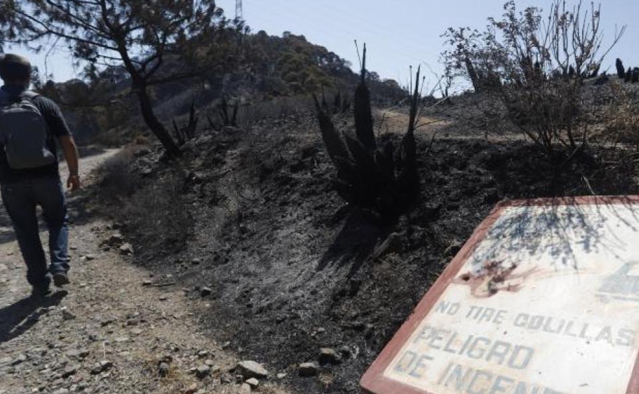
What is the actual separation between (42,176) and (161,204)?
2.59 metres

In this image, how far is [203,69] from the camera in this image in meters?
9.98

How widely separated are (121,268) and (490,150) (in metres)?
3.39

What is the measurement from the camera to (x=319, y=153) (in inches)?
225

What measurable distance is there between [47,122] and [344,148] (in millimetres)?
2239

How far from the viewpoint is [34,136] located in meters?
3.27

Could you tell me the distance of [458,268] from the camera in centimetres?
233

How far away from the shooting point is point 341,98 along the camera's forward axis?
14633 mm

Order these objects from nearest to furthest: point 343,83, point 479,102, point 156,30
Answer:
point 479,102, point 156,30, point 343,83

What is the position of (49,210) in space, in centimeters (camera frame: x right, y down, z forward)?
(-188, 10, 347)

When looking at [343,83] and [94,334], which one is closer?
[94,334]

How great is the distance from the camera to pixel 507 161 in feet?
11.8

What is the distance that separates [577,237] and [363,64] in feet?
8.15

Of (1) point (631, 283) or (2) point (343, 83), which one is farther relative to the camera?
(2) point (343, 83)

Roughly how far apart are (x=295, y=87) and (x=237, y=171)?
17562mm

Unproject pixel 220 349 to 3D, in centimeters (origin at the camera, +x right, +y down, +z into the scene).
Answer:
(-57, 88, 283)

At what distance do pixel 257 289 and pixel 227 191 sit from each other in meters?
2.66

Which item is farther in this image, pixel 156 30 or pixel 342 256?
pixel 156 30

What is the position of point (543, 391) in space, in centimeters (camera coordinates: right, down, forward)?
(73, 63, 154)

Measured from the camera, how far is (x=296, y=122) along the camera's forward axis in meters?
8.81

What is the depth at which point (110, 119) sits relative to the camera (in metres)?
10.7

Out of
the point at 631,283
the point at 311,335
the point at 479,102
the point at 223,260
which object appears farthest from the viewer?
the point at 479,102

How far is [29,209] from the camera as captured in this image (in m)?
3.44
